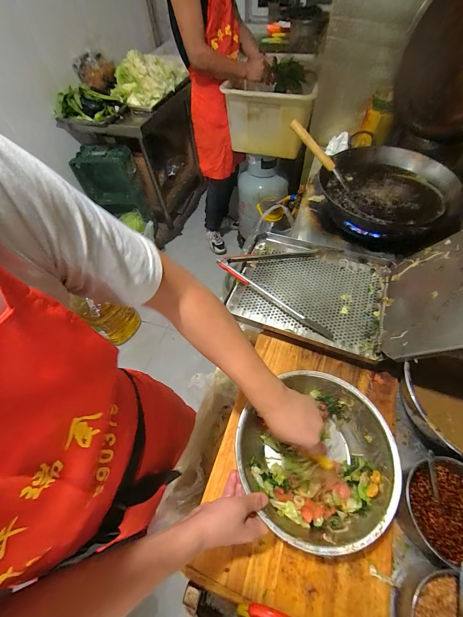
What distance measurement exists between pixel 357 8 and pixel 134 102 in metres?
1.010

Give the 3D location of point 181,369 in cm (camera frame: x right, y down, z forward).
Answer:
(-31.5, 39.0, 164.8)

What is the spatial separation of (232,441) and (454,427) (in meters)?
0.466

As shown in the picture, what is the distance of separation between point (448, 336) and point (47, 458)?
23.38 inches

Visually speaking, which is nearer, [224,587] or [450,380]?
[224,587]

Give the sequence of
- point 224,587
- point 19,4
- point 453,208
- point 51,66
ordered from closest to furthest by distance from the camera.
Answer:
point 224,587, point 453,208, point 19,4, point 51,66

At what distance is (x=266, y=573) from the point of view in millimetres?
436

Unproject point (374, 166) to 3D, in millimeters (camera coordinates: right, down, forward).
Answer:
(506, -503, 918)

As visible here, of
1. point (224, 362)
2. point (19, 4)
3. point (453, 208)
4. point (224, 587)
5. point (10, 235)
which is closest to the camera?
point (10, 235)

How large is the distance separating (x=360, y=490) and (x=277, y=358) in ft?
0.954

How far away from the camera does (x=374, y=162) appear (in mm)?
930

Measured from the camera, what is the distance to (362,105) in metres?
0.973

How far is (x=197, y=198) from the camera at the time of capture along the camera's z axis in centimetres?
211.2

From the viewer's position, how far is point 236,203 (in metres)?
1.907

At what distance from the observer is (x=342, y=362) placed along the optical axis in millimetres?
624

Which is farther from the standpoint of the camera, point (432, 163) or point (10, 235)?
point (432, 163)

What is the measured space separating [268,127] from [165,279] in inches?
44.58

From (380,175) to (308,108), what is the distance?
41.8 cm

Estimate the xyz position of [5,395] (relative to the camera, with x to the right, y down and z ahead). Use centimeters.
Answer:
(-15.2, 5.9, 17.5)

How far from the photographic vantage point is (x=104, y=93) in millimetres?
1238

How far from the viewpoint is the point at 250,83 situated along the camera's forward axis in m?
1.143

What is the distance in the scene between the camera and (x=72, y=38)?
47.23 inches

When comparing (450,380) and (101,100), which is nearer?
(450,380)
